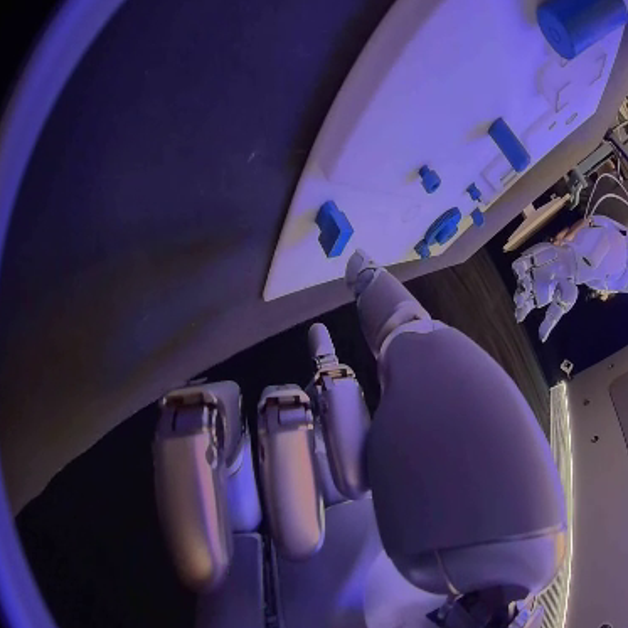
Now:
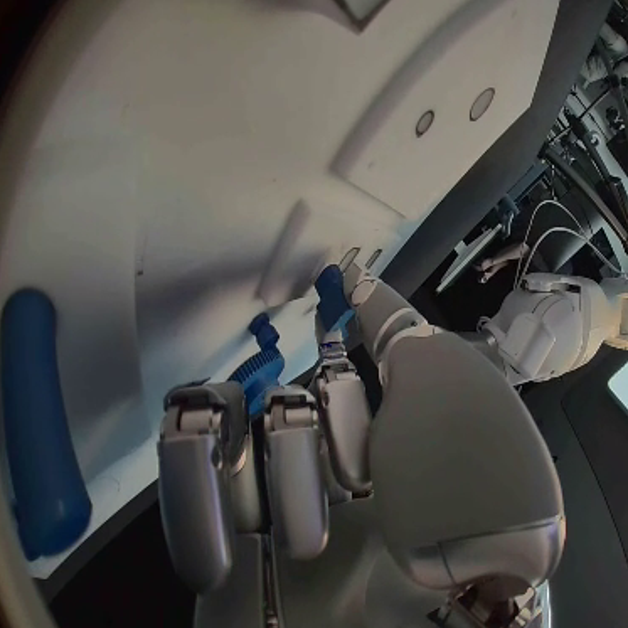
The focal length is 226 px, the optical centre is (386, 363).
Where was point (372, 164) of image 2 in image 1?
[529, 142]
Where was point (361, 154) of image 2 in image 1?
[528, 138]
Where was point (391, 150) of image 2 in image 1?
[535, 138]
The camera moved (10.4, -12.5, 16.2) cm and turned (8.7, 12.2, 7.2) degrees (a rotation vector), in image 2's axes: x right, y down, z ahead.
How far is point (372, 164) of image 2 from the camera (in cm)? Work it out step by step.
Match in image 1: (529, 142)
Lens distortion: too large to triangulate
Estimated depth ≈ 8.7 cm
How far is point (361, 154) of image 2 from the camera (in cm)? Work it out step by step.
Match in image 1: (528, 138)
Lens distortion: too large to triangulate
Estimated depth ≈ 7.8 cm
